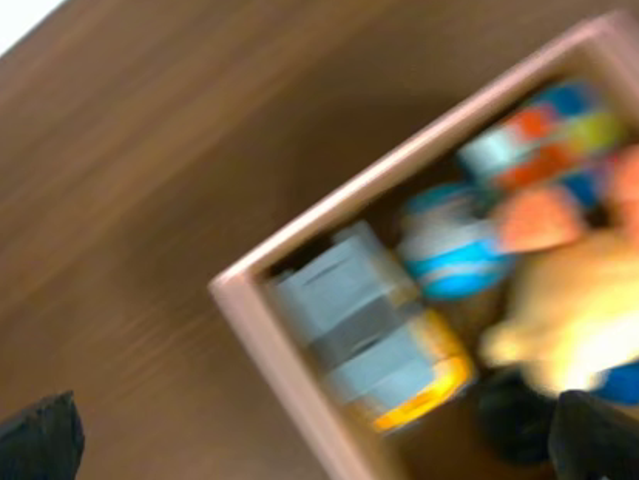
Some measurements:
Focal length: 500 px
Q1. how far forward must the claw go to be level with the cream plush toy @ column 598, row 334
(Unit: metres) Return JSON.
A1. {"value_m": 0.090}

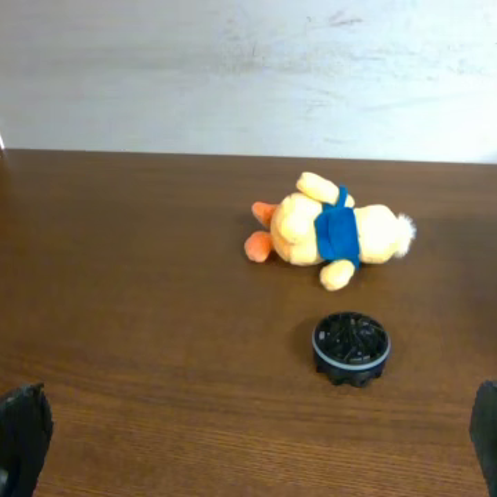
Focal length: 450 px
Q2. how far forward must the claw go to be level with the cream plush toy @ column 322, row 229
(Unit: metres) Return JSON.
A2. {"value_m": 0.277}

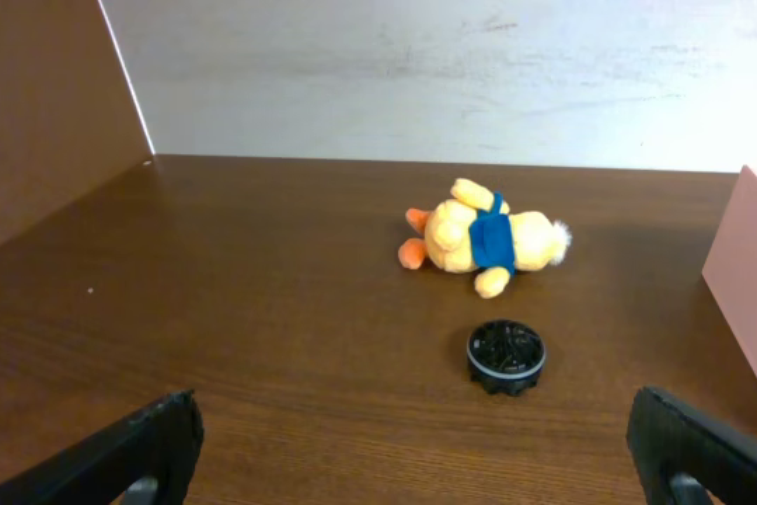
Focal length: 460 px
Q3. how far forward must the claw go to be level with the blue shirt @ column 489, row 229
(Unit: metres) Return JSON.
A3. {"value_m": 0.274}

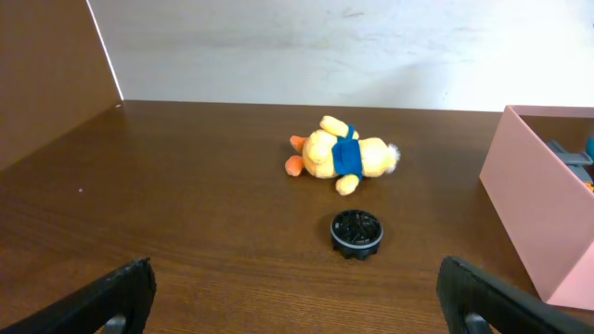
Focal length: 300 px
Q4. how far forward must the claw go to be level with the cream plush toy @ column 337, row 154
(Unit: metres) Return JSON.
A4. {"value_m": 0.277}

